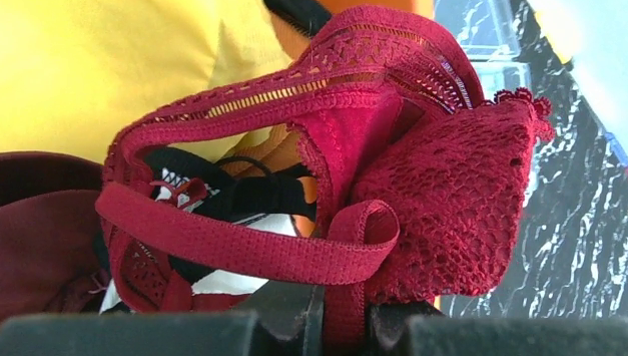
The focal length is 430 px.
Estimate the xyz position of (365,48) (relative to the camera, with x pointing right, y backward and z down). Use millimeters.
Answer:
(14, -114, -34)

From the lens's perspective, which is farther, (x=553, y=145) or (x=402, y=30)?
(x=553, y=145)

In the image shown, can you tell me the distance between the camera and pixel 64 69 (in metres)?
0.20

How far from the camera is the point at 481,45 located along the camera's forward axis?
402 mm

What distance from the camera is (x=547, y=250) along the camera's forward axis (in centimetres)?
51.7

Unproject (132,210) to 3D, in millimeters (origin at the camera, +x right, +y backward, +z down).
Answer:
(-40, -98, 7)

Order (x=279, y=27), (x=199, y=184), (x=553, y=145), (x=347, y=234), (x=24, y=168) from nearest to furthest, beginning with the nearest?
(x=347, y=234) < (x=24, y=168) < (x=199, y=184) < (x=279, y=27) < (x=553, y=145)

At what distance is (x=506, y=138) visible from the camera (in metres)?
0.09

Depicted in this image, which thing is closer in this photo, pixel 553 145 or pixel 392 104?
pixel 392 104

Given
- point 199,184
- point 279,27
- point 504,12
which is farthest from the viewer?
point 504,12

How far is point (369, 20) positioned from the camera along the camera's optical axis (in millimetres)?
117

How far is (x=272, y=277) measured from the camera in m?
0.09

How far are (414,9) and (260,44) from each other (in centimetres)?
9.3

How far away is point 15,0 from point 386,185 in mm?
191

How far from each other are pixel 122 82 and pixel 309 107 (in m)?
0.13

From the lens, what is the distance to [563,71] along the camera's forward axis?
536 millimetres

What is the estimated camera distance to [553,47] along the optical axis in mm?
522

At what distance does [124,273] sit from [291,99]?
0.08 m

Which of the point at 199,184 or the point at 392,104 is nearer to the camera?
the point at 392,104

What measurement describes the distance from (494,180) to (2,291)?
159 millimetres

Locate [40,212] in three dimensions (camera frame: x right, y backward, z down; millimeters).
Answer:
(-96, -159, 12)

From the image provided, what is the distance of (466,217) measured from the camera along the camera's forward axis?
89mm
